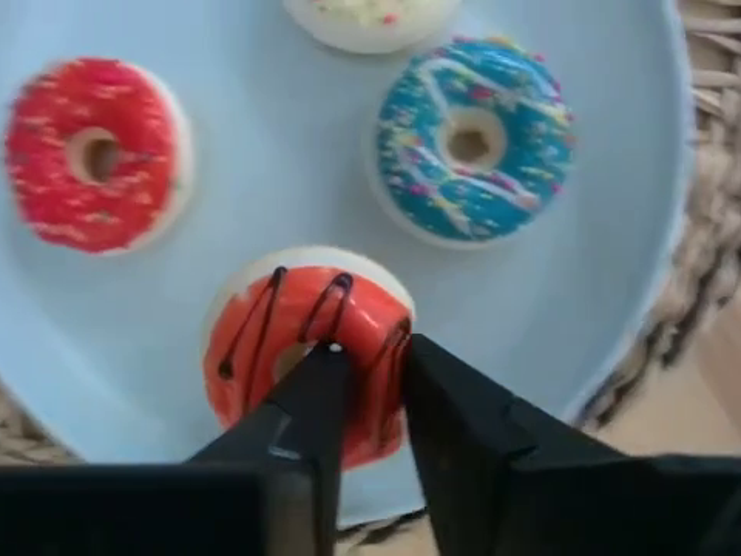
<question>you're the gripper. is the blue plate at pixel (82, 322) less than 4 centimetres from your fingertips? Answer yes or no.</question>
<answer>No.</answer>
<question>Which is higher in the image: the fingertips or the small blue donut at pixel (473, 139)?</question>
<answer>The small blue donut at pixel (473, 139).</answer>
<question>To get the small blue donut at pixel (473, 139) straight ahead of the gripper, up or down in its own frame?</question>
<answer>Up.</answer>
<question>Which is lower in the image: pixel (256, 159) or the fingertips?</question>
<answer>The fingertips.</answer>
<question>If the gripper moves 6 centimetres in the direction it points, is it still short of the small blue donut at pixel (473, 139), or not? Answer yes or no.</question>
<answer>No.</answer>
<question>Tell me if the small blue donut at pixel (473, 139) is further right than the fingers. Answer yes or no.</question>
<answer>Yes.</answer>
